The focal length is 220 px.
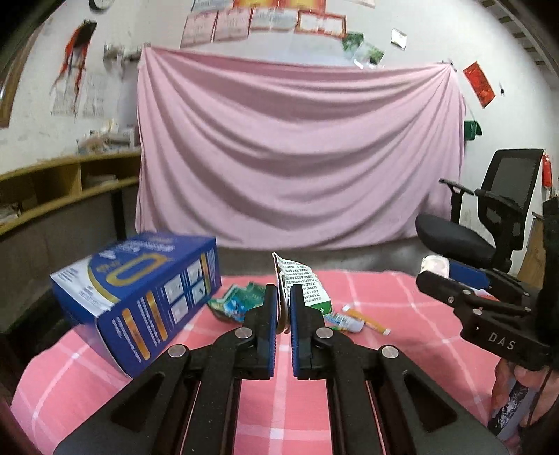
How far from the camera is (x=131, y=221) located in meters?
1.09

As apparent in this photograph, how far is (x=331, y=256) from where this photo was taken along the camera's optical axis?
1.17 metres

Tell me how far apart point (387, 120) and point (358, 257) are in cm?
77.3

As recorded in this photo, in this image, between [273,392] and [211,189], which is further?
[211,189]

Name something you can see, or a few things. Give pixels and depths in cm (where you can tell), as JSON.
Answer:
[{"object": "flattened carton", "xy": [303, 284]}, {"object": "table", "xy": [245, 402], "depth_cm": 12.7}]

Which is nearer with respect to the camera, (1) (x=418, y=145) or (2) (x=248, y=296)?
(2) (x=248, y=296)

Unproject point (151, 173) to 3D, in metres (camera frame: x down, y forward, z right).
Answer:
(-0.302, 0.859, -0.618)

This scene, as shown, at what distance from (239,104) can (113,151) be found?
62.0 cm

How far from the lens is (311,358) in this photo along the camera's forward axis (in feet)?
0.21

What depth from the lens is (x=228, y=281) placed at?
311mm

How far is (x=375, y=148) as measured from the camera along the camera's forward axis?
0.92 meters

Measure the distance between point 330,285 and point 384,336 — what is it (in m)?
0.13

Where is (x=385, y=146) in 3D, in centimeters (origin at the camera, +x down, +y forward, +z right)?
(-45.1, 91.8, 52.6)

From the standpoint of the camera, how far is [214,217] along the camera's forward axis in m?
0.99

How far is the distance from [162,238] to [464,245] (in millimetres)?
839

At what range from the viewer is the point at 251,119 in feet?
2.88

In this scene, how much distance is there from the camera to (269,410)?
0.12m
